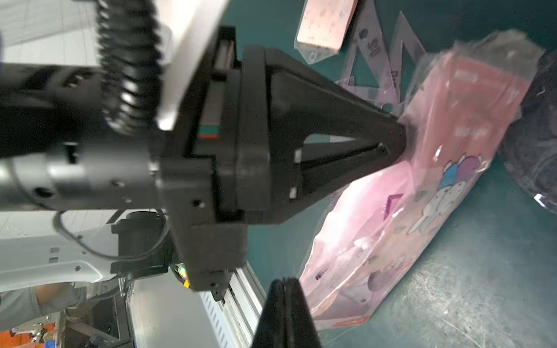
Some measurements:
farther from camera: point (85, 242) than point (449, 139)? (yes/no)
Yes.

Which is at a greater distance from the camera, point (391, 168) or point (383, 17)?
Point (383, 17).

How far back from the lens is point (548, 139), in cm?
16.1cm.

